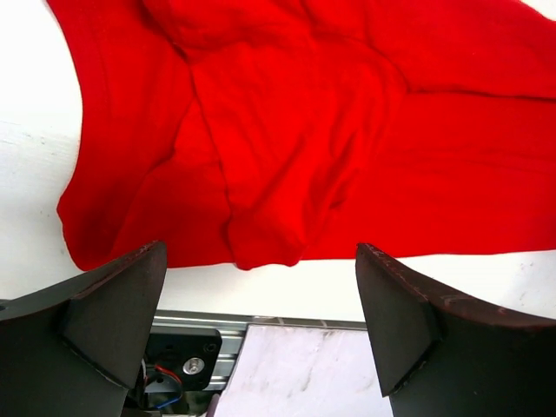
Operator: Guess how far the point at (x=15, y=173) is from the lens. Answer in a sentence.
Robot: The camera is separated from the point at (x=15, y=173) by 0.23 m.
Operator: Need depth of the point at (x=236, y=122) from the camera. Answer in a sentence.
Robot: The distance between the lens and the point at (x=236, y=122) is 0.26 m.
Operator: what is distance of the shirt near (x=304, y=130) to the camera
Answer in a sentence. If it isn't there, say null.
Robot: Seen from the camera, the shirt near (x=304, y=130) lies at a depth of 0.28 m.
